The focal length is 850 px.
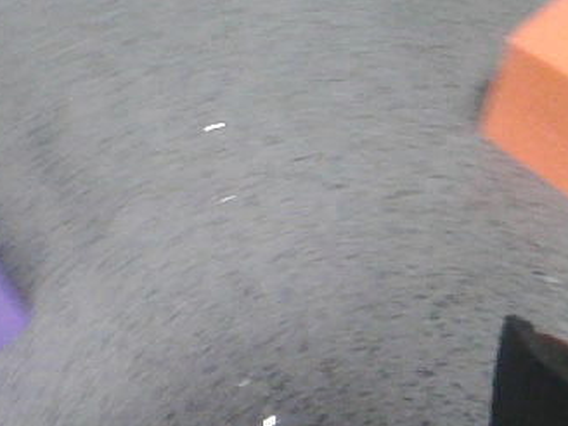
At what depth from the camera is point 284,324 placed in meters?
0.340

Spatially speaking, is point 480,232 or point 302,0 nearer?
point 480,232

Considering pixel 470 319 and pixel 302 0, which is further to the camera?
pixel 302 0

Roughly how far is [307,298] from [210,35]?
152 mm

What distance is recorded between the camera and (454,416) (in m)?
0.319

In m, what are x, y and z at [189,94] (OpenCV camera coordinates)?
(-0.045, -0.057, 0.403)

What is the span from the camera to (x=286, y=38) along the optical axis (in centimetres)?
41.7

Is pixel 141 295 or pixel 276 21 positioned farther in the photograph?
pixel 276 21

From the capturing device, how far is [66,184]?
1.247 ft

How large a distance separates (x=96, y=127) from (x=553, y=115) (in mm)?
200

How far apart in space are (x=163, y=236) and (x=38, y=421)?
9.2 cm

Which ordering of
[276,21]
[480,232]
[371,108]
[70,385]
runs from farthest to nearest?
[276,21] > [371,108] > [480,232] > [70,385]

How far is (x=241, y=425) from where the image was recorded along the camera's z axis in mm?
320

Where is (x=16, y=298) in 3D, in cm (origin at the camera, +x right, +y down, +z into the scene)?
(-11.3, 3.6, 35.1)

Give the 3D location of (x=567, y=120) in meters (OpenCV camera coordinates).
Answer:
(0.106, -0.035, 0.334)

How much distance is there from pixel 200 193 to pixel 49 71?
110mm

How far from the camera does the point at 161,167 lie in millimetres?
382

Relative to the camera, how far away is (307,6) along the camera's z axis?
1.402 feet

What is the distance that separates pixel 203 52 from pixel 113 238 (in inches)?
4.31

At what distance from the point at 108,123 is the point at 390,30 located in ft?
0.469

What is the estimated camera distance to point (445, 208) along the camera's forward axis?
1.193 ft

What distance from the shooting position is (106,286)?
352 mm

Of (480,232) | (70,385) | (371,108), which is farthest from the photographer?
(371,108)
